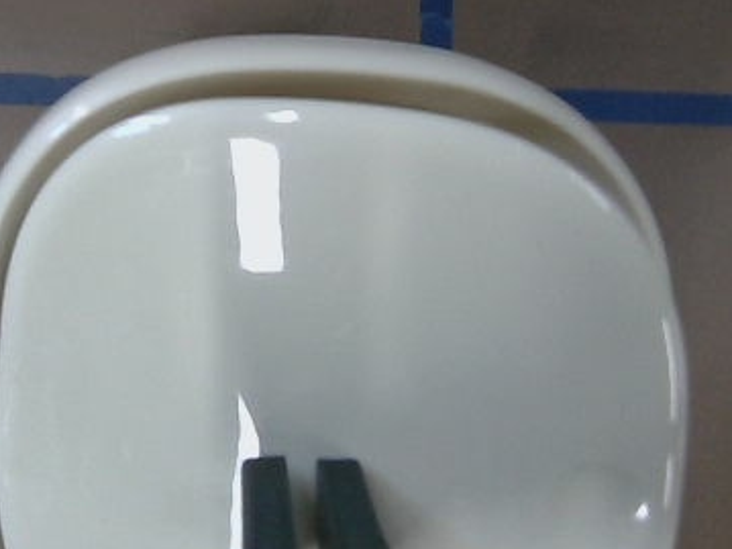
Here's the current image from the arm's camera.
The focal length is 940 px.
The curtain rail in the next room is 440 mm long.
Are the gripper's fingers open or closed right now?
The gripper looks slightly open, with a narrow gap between its two fingers.
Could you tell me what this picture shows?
A glossy white rounded object, resembling a toilet seat with its lid down, is seen from above with two dark gripper fingers over it and a brown surface marked with blue strips behind.
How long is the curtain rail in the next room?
440 mm
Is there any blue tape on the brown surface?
Yes, there is.
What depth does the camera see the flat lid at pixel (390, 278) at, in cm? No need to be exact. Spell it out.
Eighteen centimetres
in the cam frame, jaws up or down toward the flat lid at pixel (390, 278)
Up
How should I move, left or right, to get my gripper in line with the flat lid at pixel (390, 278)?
Right
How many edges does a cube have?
12 edges
